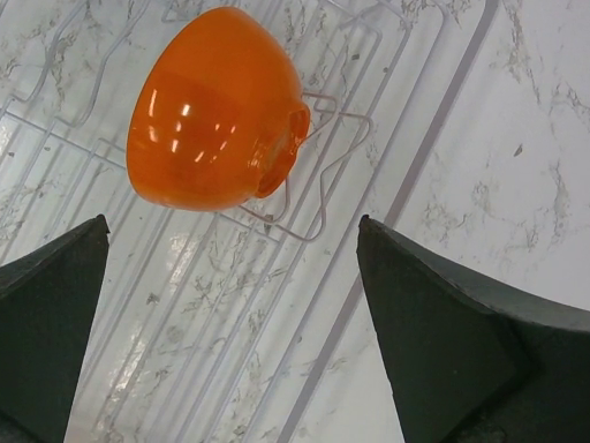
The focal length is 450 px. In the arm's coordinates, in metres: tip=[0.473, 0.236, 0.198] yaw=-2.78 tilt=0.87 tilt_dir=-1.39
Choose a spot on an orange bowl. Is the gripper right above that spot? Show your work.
Orange bowl: pixel (216, 126)
Where the gripper would land: (195, 205)
Gap right in the image ≈ 0.006 m
Gap up in the image ≈ 0.039 m
Image right, in the arm's axes = (cos(yaw), sin(yaw)) = (cos(-2.78), sin(-2.78)) = (-0.935, -0.354)
Image up, in the arm's axes = (-sin(yaw), cos(yaw)) = (0.354, -0.935)
Move = gap right × image right + gap up × image up = 0.006 × (-0.935, -0.354) + 0.039 × (0.354, -0.935) = (0.008, -0.039) m
Goal = tip + move = (0.473, 0.236) + (0.008, -0.039) = (0.481, 0.197) m
Length of the move = √(0.008² + (-0.039)²) = 0.040 m
Lined up (within 0.02 m)? 0.040 ≥ 0.02, so no
